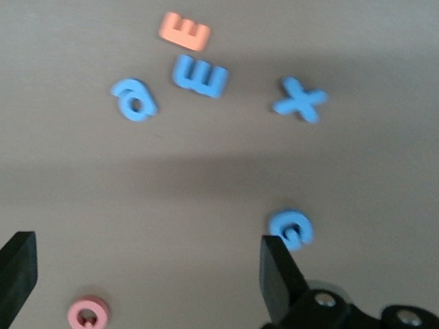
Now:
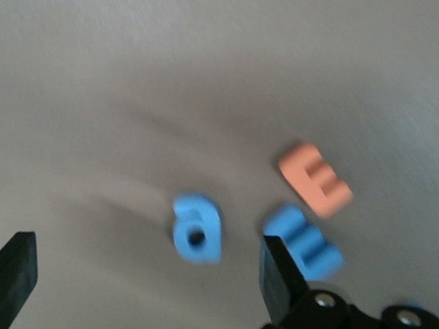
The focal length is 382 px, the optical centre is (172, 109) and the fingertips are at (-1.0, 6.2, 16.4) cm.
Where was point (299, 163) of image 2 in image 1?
[168, 25]
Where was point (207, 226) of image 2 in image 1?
[139, 94]
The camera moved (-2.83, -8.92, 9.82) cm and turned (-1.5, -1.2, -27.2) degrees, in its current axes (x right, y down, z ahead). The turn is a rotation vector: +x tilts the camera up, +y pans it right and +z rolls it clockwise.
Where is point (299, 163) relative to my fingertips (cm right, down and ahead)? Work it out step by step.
In image 1: (168, 25)
Lens distortion: small
Without the rotation = (168, 25) rotated by (1.5, 1.2, 27.2) degrees = (217, 24)
Parallax in y = 24 − 163 = -139 px
Pixels from centre = 24 − 109 = -85 px
Depth = (focal length × move down − pixels from centre × move ahead) / parallax = (382 × (-8.92) − (-85) × 9.82) / (-139) = (-3407.44 − (-834.7)) / (-139) = -2572.74 / (-139) = 18.5 cm
Right of the camera = (x − centre x) × depth / focal length = (299 − 172) × 18.5 / 382 = 6.2 cm
Down from the camera = (y − centre y) × depth / focal length = (163 − 109) × 18.5 / 382 = 2.6 cm
From the fingertips = (right, down, depth) − fingertips = (6.2, 2.6, 18.5) − (-1.0, 6.2, 16.4) = (7.2, -3.6, 2.1) cm
Between the fingers? no
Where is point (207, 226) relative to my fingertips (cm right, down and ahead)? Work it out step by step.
In image 1: (139, 94)
Lens distortion: small
Without the rotation = (139, 94) rotated by (1.5, 1.2, 27.2) degrees = (160, 73)
Parallax in y = 73 − 226 = -153 px
Pixels from centre = 73 − 109 = -36 px
Depth = (focal length × move down − pixels from centre × move ahead) / parallax = (382 × (-8.92) − (-36) × 9.82) / (-153) = (-3407.44 − (-353.52)) / (-153) = -3053.92 / (-153) = 20.0 cm
Right of the camera = (x − centre x) × depth / focal length = (207 − 172) × 20.0 / 382 = 1.8 cm
Down from the camera = (y − centre y) × depth / focal length = (226 − 109) × 20.0 / 382 = 6.1 cm
From the fingertips = (right, down, depth) − fingertips = (1.8, 6.1, 20.0) − (-1.0, 6.2, 16.4) = (2.8, -0.1, 3.6) cm
Between the fingers? no
